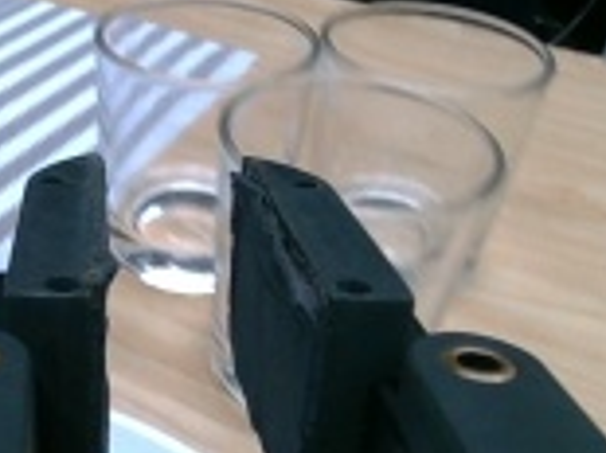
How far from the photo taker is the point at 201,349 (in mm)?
277

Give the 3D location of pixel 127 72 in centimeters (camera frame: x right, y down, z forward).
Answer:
(-5.3, -4.7, 25.4)

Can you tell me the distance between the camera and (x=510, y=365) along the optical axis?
76mm

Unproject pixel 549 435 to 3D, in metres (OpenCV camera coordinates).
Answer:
(0.017, 0.015, 0.068)

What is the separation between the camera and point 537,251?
1.160 feet

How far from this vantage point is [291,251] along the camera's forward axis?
0.291 feet

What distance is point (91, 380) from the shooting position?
0.08 metres

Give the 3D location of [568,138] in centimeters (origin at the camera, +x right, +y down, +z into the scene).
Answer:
(12.0, -4.2, 43.6)

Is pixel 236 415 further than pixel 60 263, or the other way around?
pixel 236 415

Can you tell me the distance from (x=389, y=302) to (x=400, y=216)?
0.432ft

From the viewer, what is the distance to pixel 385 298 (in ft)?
0.26

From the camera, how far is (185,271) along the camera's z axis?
0.29 m

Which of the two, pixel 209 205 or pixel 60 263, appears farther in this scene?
pixel 209 205

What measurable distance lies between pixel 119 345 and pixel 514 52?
16.5 cm

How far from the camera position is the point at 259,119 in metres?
0.25

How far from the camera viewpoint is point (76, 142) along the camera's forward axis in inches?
14.63

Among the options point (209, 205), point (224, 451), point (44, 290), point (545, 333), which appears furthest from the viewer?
point (545, 333)

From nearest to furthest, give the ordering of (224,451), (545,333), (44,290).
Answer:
(44,290) → (224,451) → (545,333)

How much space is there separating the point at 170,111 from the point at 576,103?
0.28m

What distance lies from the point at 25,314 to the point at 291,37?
23.9 centimetres

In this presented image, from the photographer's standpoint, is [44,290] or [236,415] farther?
[236,415]

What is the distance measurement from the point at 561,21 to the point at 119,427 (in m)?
1.91
